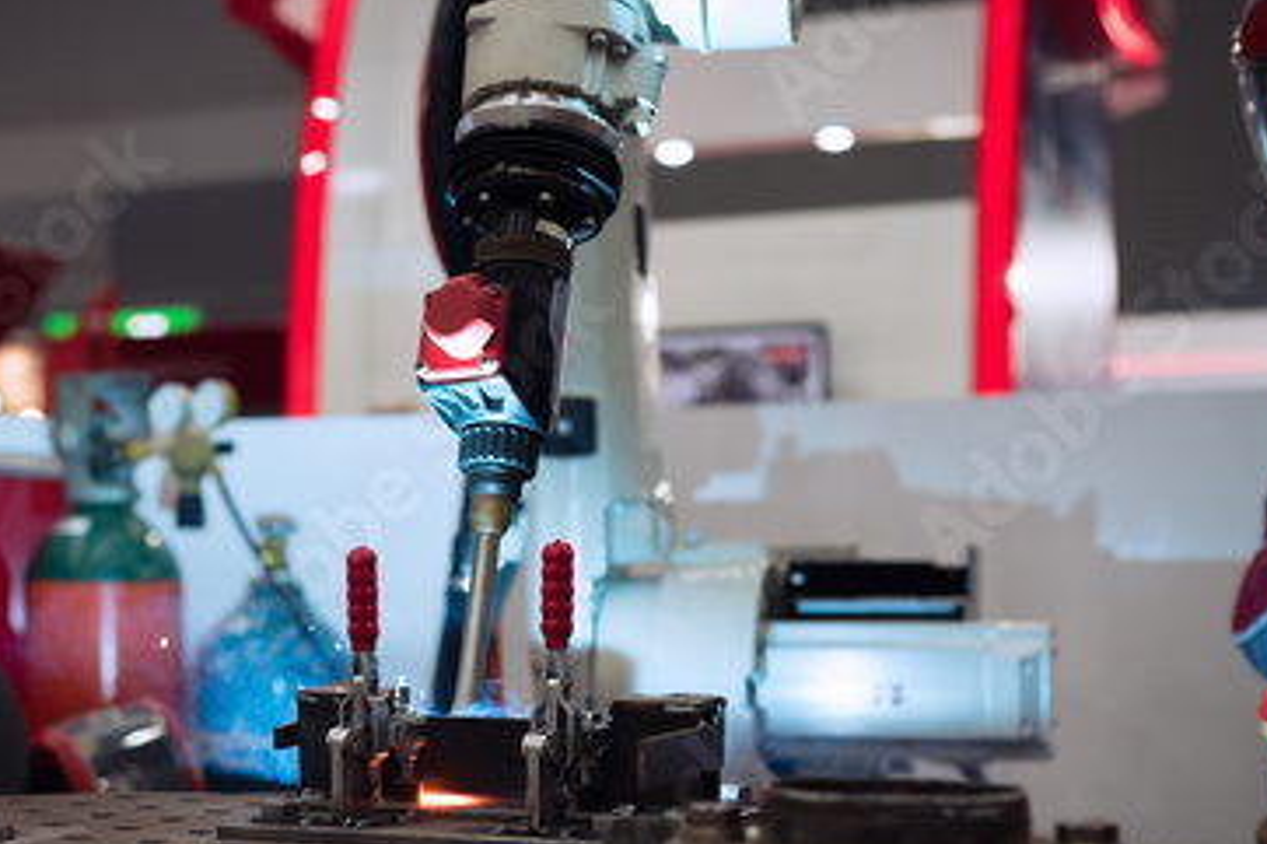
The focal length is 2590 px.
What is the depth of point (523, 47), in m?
1.74
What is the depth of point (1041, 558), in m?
2.51
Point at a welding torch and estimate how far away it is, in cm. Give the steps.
Location: (509, 316)
Edge pixels: (460, 702), (537, 106)
Apparent size = √((537 - 460)² + (702 - 106)²) = 601 px
Actual size ≈ 39.9 cm
Depth = focal length · actual size / apparent size = 2590 · 39.9 / 601 = 171.9 cm
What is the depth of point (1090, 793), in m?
2.48
